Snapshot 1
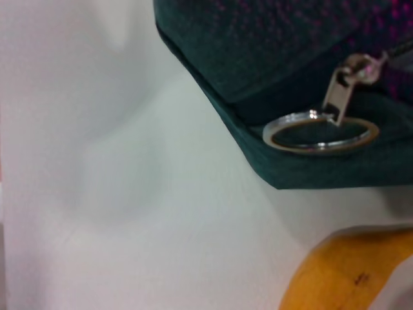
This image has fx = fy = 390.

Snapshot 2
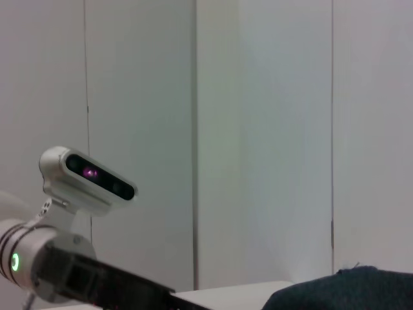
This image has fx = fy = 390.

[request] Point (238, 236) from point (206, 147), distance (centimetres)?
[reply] approx. 37 centimetres
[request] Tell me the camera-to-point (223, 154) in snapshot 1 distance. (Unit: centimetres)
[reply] approx. 22 centimetres
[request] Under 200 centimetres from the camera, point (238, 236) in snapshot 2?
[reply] yes
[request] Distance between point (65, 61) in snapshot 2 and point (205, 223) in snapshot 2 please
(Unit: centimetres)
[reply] approx. 73 centimetres
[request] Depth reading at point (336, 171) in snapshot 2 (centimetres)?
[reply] approx. 62 centimetres
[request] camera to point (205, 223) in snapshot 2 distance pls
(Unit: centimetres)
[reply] approx. 133 centimetres
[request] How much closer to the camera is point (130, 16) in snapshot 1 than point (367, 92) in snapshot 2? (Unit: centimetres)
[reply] 31 centimetres
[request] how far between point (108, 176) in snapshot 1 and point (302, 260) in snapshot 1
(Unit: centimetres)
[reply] approx. 12 centimetres
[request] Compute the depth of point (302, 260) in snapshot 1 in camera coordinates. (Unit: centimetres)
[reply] approx. 21 centimetres
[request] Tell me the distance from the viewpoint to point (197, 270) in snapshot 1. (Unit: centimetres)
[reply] approx. 21 centimetres
